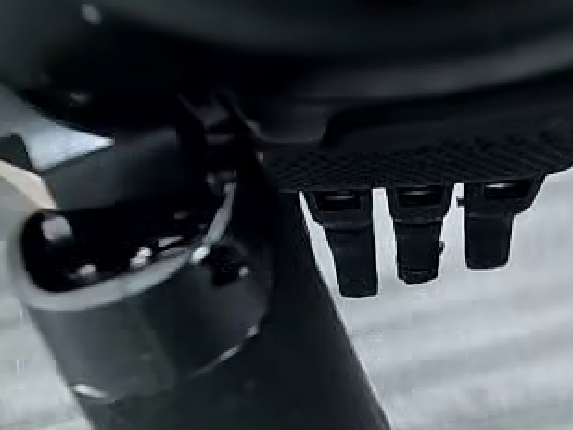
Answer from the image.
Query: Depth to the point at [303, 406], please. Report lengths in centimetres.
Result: 5.9cm.
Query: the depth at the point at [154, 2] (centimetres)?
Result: 4.1cm.
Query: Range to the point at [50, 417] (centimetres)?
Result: 64.6cm.
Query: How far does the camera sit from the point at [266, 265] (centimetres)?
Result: 5.6cm.
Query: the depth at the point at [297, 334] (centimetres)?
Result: 5.8cm.
